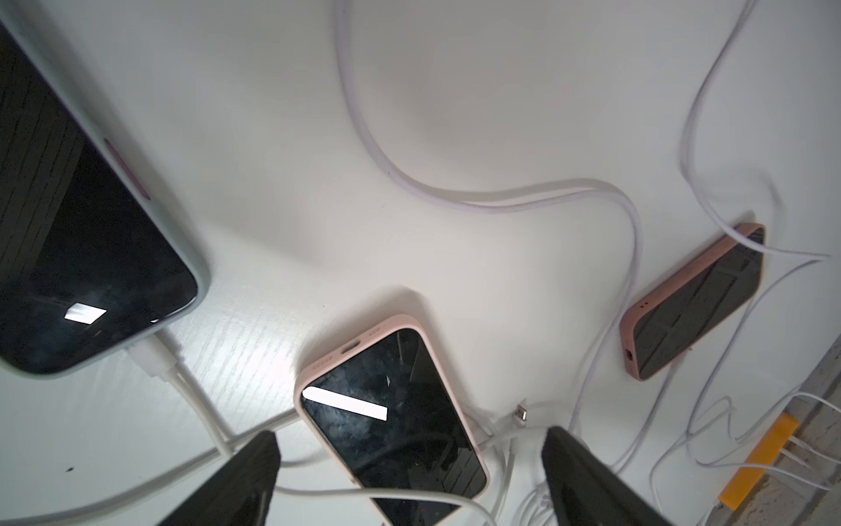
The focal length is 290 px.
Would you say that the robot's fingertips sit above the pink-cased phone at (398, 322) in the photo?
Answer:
No.
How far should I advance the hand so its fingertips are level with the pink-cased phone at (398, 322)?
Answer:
73 mm from the fingertips.
